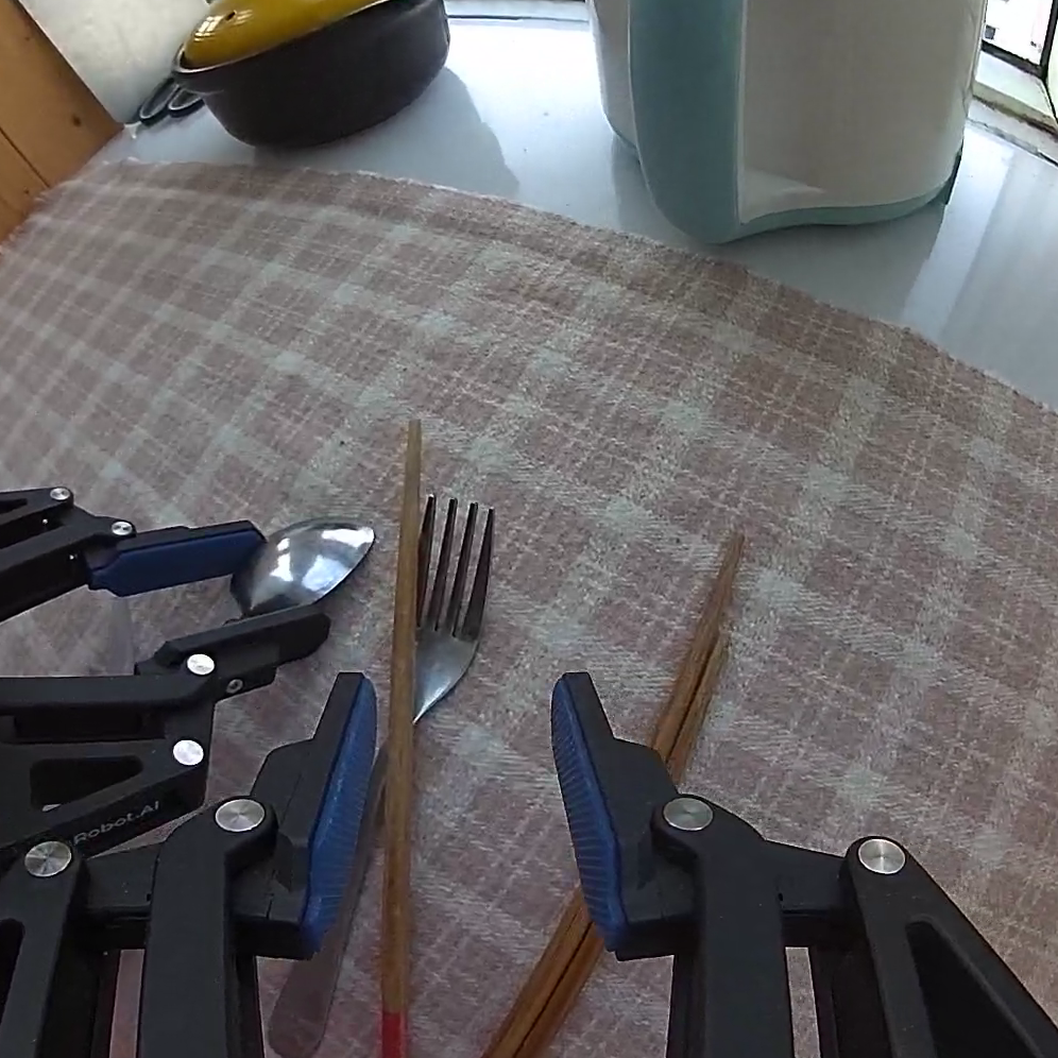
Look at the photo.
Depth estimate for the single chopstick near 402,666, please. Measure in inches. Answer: about 7.1 in
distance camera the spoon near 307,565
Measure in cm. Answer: about 20.2 cm
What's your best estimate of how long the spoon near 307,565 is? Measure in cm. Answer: about 4.8 cm
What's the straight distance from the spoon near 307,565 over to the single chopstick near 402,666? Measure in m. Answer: about 0.048 m
